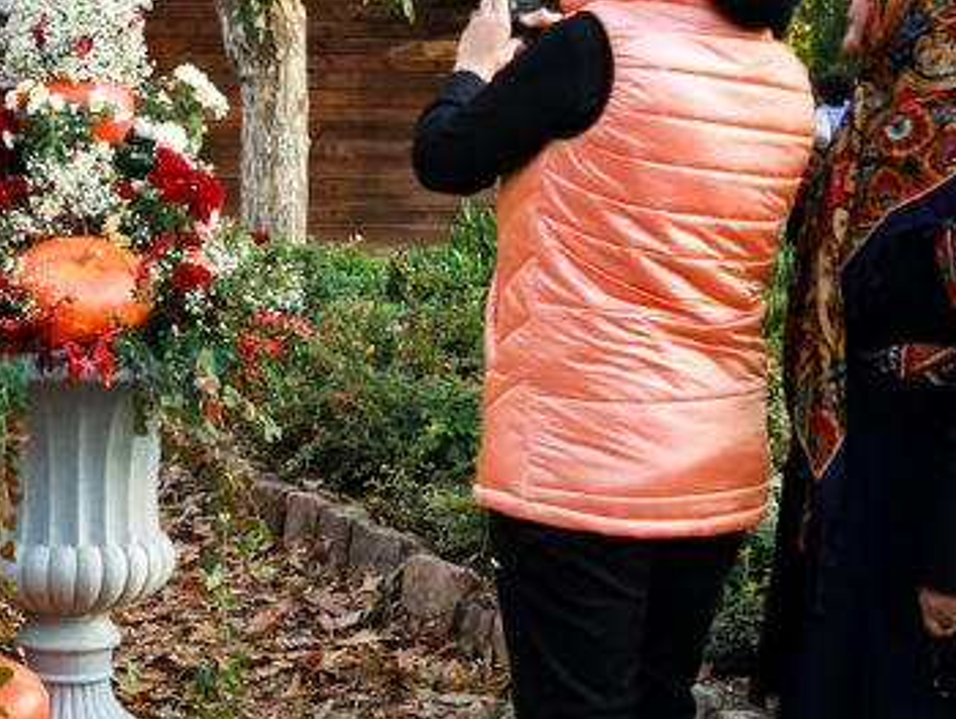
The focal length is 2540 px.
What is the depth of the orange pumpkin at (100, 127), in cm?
532.8
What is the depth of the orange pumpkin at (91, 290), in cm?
504.7
